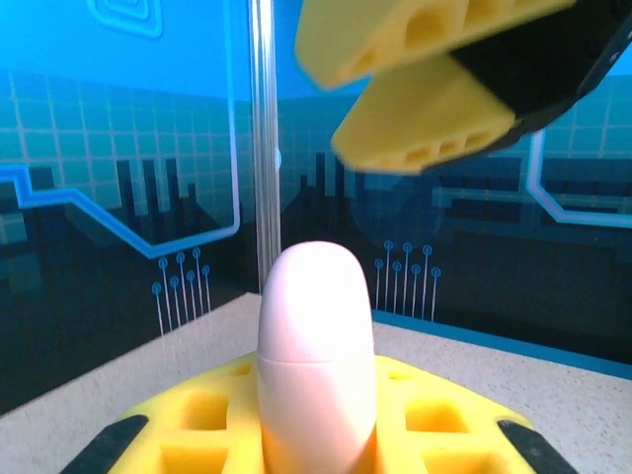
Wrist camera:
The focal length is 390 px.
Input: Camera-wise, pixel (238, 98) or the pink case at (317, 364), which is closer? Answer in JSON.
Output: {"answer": "pink case at (317, 364)"}
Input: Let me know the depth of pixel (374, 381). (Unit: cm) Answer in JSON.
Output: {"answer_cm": 6.4}
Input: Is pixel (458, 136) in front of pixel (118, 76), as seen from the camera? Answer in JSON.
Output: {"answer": true}
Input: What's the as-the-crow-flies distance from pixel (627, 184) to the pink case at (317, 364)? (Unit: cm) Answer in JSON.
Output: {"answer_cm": 64.4}
